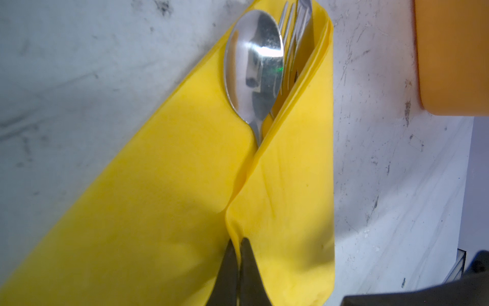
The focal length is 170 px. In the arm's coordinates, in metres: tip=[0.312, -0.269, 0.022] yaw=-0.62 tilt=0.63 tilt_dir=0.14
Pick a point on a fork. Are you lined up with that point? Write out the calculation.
Fork: at (292, 39)
Where the gripper would land if lowered straight down: (236, 247)
Error right in the image ≈ 0.030 m
Error up in the image ≈ 0.109 m
Image right, in the arm's axes = (cos(yaw), sin(yaw)) = (cos(-0.62), sin(-0.62)) = (0.814, -0.581)
Image up, in the arm's axes = (-sin(yaw), cos(yaw)) = (0.581, 0.814)
Move = error right × image right + error up × image up = 0.030 × (0.814, -0.581) + 0.109 × (0.581, 0.814) = (0.088, 0.071) m
New position = tip + move = (0.312, -0.269) + (0.088, 0.071) = (0.400, -0.198) m
Length of the move = √(0.088² + 0.071²) = 0.113 m
Lined up (within 0.02 m)? 0.113 ≥ 0.02, so no
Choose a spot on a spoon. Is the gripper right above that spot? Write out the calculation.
Spoon: at (254, 66)
Where the gripper would land if lowered straight down: (236, 247)
Error right in the image ≈ 0.002 m
Error up in the image ≈ 0.087 m
Image right, in the arm's axes = (cos(yaw), sin(yaw)) = (cos(-0.62), sin(-0.62)) = (0.814, -0.581)
Image up, in the arm's axes = (-sin(yaw), cos(yaw)) = (0.581, 0.814)
Move = error right × image right + error up × image up = 0.002 × (0.814, -0.581) + 0.087 × (0.581, 0.814) = (0.052, 0.070) m
New position = tip + move = (0.312, -0.269) + (0.052, 0.070) = (0.364, -0.199) m
Length of the move = √(0.052² + 0.070²) = 0.087 m
Lined up (within 0.02 m)? 0.087 ≥ 0.02, so no
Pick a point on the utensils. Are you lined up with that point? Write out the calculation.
Utensils: at (270, 53)
Where the gripper would land if lowered straight down: (236, 247)
Error right in the image ≈ 0.010 m
Error up in the image ≈ 0.094 m
Image right, in the arm's axes = (cos(yaw), sin(yaw)) = (cos(-0.62), sin(-0.62)) = (0.814, -0.581)
Image up, in the arm's axes = (-sin(yaw), cos(yaw)) = (0.581, 0.814)
Move = error right × image right + error up × image up = 0.010 × (0.814, -0.581) + 0.094 × (0.581, 0.814) = (0.063, 0.071) m
New position = tip + move = (0.312, -0.269) + (0.063, 0.071) = (0.375, -0.198) m
Length of the move = √(0.063² + 0.071²) = 0.095 m
Lined up (within 0.02 m)? 0.095 ≥ 0.02, so no
